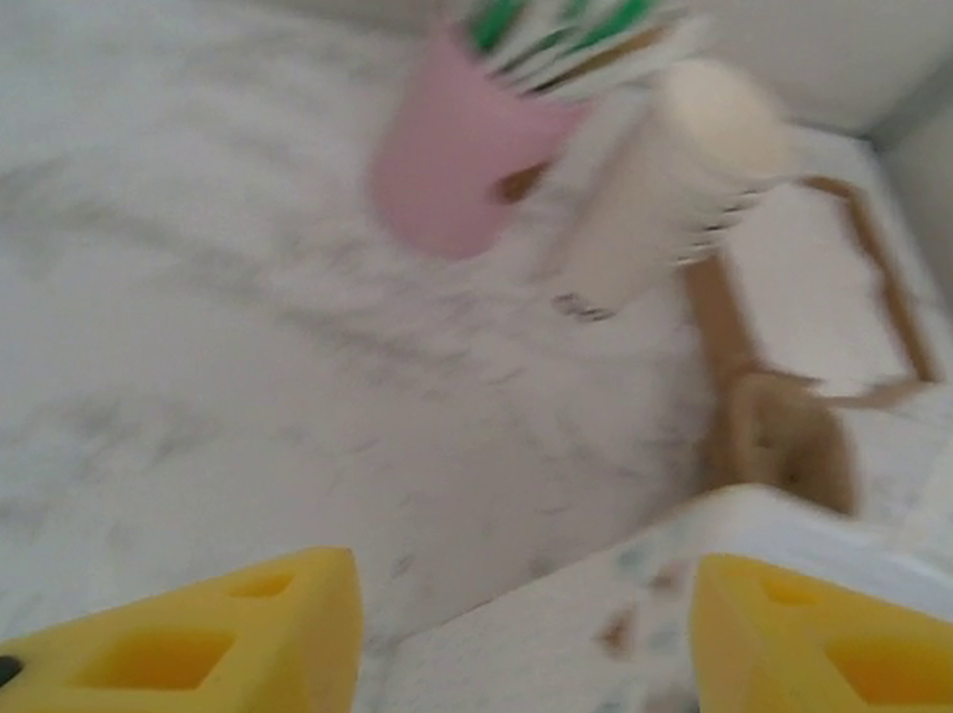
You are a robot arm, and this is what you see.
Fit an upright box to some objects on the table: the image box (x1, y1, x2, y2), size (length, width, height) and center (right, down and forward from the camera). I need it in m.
1. pink cup: [369, 25, 590, 259], [0.095, 0.031, 0.146], [-0.015, -0.116, 0.475] m

